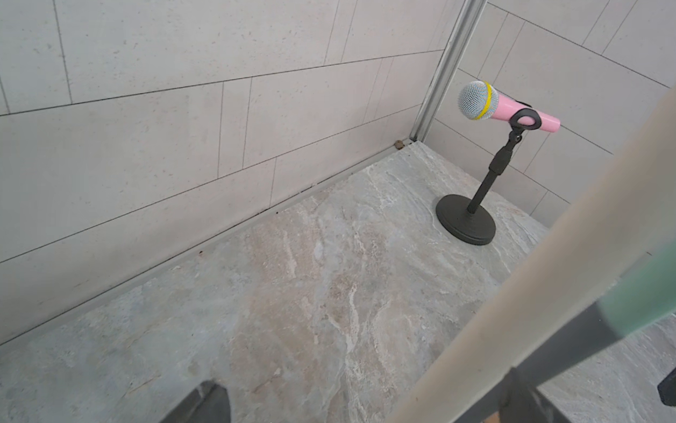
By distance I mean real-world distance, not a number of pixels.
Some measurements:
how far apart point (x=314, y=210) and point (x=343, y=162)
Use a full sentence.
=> Measured in 3D, the distance from point (x=314, y=210) to point (x=343, y=162) is 15.3 cm.
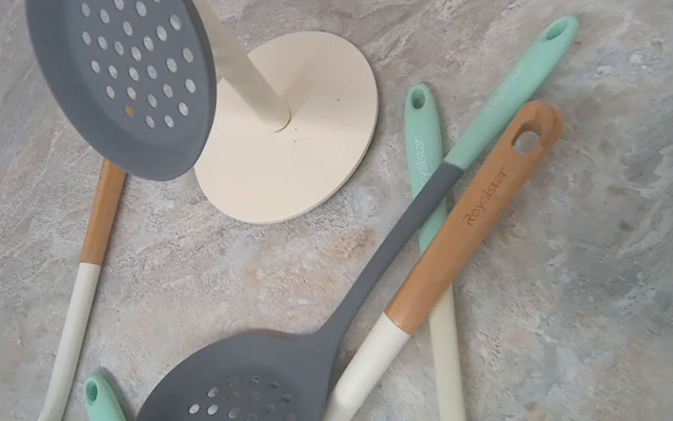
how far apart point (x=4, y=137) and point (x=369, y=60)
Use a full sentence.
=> Measured in 3D, the distance from point (x=4, y=137) to point (x=369, y=60) is 37.8 cm.
